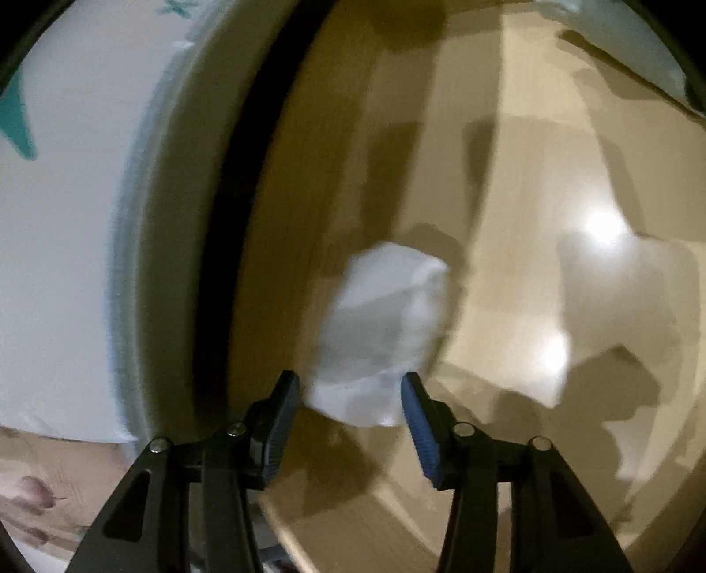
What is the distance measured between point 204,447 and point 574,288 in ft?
0.448

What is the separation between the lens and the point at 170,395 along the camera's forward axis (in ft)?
0.317

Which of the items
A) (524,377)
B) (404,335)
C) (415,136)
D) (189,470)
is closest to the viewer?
(189,470)

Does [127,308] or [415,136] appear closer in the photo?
[127,308]

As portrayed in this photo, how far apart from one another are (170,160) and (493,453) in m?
0.135

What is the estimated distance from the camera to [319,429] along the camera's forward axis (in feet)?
0.618

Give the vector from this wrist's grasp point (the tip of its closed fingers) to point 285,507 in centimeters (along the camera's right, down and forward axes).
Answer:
(-4.0, 9.4, 0.2)

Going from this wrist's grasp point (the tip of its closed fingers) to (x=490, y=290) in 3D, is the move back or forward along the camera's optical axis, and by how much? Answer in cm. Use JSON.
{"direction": "back", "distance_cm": 2.6}

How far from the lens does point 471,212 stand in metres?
0.112

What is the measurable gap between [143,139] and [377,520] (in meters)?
0.232

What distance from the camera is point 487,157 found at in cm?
10.3

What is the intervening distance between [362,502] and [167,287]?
0.573 ft

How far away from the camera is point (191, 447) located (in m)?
0.068

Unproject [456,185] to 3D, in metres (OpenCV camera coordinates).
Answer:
(0.053, -0.059, 0.118)

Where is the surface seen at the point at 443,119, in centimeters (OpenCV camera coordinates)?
(5.3, -10.4, 12.1)

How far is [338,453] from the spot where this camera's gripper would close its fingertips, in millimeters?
88

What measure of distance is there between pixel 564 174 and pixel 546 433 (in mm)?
104

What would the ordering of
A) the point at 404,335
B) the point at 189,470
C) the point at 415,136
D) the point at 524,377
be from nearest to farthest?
1. the point at 189,470
2. the point at 524,377
3. the point at 404,335
4. the point at 415,136

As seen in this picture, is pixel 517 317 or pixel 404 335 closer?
pixel 517 317

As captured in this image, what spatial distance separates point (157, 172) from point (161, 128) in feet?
0.055

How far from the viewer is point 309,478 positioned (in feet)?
0.535

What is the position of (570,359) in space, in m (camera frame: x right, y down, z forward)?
(0.082, 0.021, 0.074)

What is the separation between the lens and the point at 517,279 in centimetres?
9.4

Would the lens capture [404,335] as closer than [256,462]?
No

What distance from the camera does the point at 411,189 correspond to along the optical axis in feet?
0.459

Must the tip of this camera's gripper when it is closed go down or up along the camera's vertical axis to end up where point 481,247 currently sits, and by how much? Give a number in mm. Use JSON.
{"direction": "up", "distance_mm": 59}

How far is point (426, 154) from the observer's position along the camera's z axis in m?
0.132
